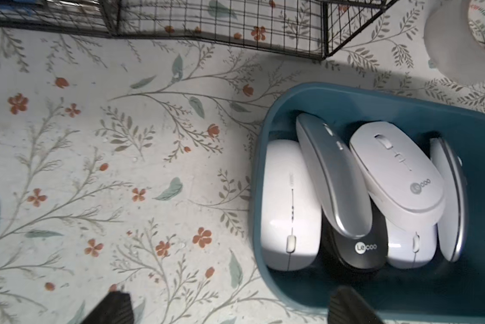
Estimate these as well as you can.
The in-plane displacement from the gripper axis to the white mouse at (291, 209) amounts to 56 millimetres to the right and 73 millimetres down.
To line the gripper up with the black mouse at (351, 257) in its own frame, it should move 109 millimetres to the right and 111 millimetres down.
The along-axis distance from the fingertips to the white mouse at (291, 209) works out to 133 millimetres.
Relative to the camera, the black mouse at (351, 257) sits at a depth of 252 millimetres.
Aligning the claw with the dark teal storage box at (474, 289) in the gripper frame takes 226 millimetres to the right and 143 millimetres down.
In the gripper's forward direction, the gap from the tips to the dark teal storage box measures 114 millimetres.
